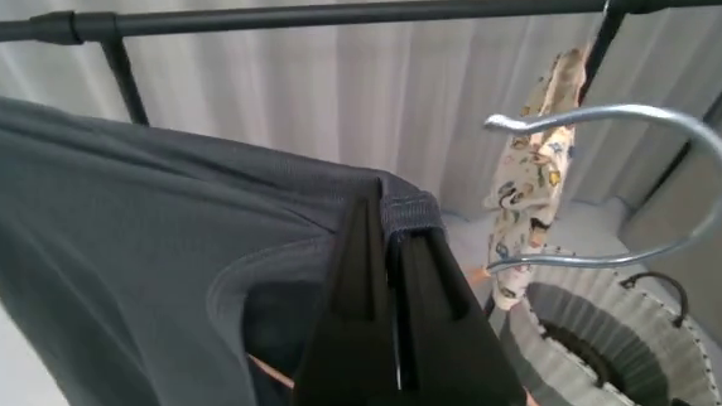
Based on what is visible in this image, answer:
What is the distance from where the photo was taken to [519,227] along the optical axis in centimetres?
69.8

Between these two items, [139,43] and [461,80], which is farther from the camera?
[461,80]

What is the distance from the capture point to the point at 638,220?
1.70 meters

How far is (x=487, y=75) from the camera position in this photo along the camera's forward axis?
4.136ft

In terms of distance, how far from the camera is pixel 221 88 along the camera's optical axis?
3.788 ft

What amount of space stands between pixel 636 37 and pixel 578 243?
2.734 ft

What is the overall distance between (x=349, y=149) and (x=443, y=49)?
438 mm

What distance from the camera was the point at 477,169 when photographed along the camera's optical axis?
61.84 inches

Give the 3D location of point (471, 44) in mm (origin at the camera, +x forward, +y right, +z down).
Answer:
(1165, 311, -447)

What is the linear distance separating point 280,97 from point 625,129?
1271 millimetres

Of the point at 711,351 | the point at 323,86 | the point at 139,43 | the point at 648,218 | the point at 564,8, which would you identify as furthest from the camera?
the point at 648,218

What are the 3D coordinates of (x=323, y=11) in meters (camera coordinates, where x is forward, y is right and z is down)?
(0.486, -0.045, -0.228)

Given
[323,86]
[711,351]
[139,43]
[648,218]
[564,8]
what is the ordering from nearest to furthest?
1. [564,8]
2. [139,43]
3. [323,86]
4. [711,351]
5. [648,218]

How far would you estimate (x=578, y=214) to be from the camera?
183.9cm

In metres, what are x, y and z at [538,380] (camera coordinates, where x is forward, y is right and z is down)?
(0.977, 0.420, 0.422)

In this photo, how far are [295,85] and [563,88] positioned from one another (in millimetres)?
768

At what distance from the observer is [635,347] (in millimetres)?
1089

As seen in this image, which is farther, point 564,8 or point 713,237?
point 713,237

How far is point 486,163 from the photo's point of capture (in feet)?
5.08

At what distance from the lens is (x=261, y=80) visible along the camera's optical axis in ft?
3.77

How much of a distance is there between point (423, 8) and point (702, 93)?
1473mm

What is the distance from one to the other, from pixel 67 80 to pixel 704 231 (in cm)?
202.6

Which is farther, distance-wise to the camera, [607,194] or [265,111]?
[607,194]
